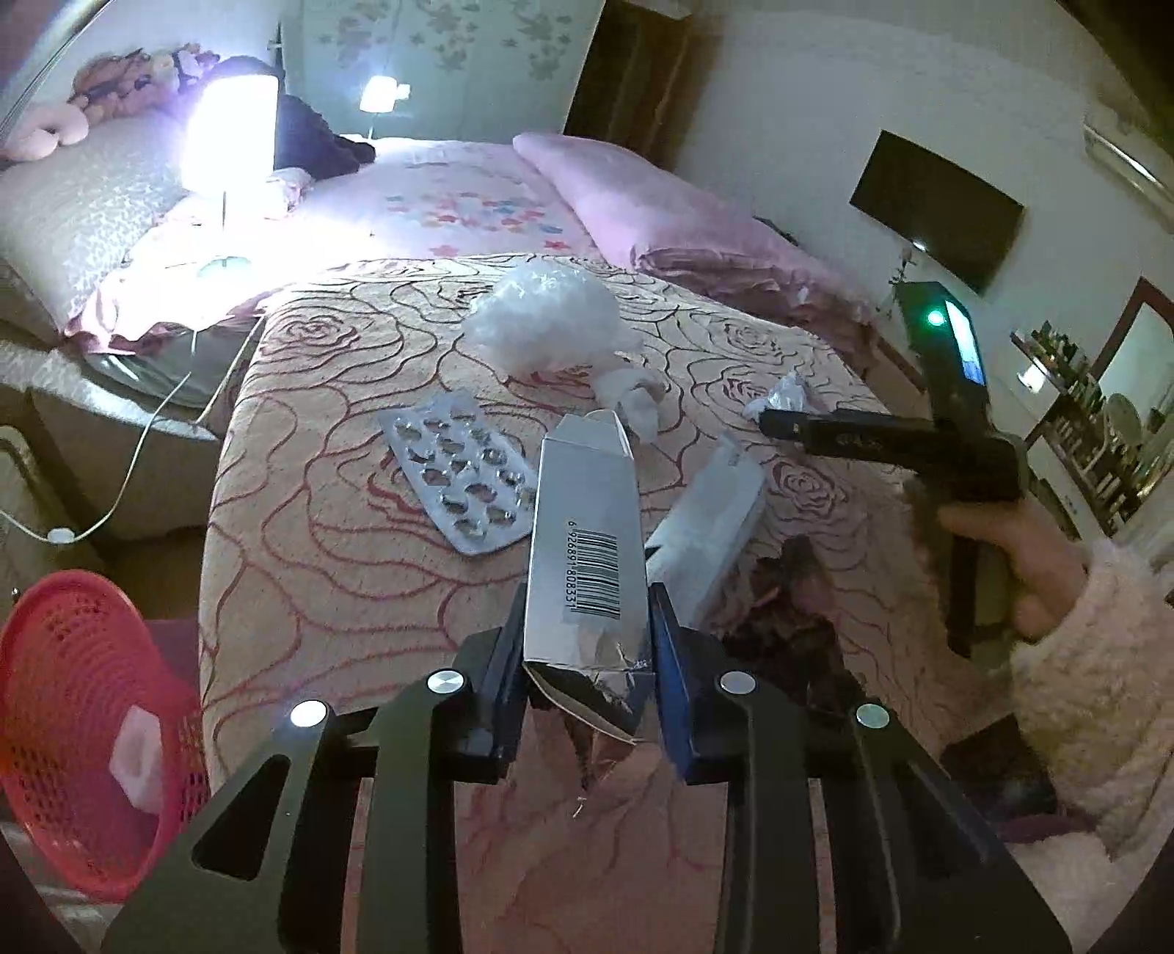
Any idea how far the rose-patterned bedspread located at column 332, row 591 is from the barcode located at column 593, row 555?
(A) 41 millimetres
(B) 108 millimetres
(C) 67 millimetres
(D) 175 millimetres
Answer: (B)
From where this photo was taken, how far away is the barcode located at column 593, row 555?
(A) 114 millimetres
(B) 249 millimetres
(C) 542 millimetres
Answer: (A)
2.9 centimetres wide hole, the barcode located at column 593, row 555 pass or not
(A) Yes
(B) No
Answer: (A)
